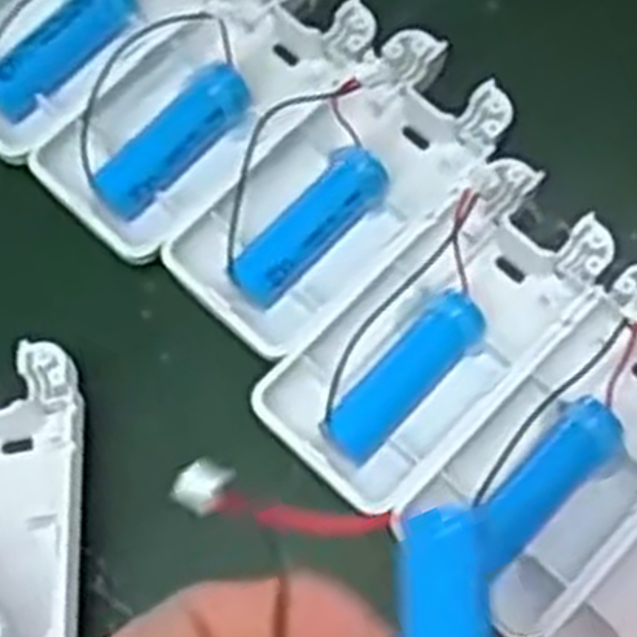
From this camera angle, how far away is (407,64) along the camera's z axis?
1.076 ft

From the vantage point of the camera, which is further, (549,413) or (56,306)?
(56,306)

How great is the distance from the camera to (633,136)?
0.33m

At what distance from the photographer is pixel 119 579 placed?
302 mm

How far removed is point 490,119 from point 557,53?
0.04 metres

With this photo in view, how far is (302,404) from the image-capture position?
299 millimetres

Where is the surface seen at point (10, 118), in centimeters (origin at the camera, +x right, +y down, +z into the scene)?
(-8.3, -5.5, 33.9)

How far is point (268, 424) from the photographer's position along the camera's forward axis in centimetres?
29.6

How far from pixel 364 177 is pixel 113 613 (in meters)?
0.12

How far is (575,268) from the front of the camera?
0.30 m

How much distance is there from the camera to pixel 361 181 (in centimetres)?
31.5

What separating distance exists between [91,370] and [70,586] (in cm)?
6.4

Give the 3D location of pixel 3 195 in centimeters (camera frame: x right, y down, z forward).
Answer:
(-8.5, -3.3, 33.9)

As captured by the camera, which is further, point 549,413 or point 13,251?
point 13,251

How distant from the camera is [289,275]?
31.2 cm

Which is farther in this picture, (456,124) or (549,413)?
(456,124)

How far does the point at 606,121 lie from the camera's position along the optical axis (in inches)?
13.03

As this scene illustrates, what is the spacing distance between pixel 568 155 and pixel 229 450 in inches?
4.80

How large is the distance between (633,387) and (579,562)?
0.168 feet

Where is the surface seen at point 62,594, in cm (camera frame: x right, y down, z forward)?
(-5.7, 6.2, 27.9)

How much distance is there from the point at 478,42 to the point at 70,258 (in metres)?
0.13
